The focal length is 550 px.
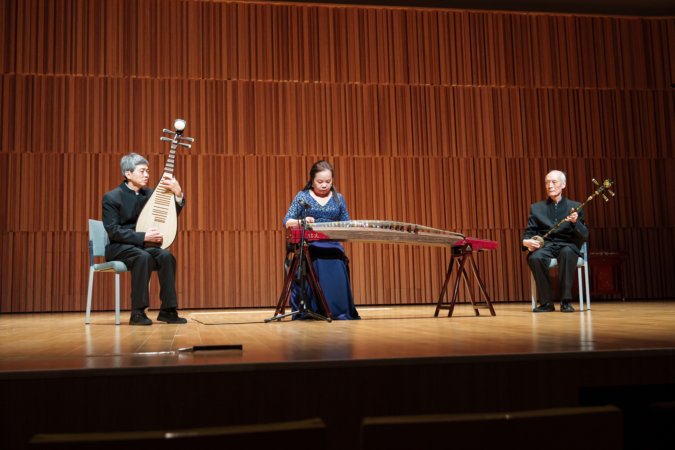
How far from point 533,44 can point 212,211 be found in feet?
14.0

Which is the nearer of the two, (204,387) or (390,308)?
(204,387)

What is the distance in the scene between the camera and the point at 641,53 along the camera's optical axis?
670 cm

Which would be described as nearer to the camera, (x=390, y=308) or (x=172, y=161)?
(x=172, y=161)

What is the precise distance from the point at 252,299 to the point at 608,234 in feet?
13.7

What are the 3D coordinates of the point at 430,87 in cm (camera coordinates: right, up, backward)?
(108, 160, -646)

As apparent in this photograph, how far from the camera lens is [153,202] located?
3529 millimetres

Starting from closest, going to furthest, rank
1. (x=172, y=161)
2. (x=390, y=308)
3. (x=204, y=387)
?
(x=204, y=387) < (x=172, y=161) < (x=390, y=308)

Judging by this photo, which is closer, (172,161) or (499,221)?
(172,161)

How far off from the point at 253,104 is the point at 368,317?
3.22m

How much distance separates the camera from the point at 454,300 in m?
3.57

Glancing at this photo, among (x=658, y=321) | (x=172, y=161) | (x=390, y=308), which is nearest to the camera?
(x=658, y=321)

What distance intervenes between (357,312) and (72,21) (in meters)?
4.56

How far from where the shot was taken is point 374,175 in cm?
626

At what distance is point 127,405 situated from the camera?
1324 millimetres

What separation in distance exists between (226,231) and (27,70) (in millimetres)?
2666

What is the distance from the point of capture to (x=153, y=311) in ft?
17.7

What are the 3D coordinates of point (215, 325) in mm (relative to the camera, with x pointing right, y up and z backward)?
(-696, -573, -3154)

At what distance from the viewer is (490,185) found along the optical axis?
6402 mm

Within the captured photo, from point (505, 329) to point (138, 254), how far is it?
2.22 metres

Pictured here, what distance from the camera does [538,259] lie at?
4301 millimetres

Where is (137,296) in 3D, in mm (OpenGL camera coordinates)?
(-1213, -431, -3346)

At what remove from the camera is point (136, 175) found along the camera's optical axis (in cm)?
361
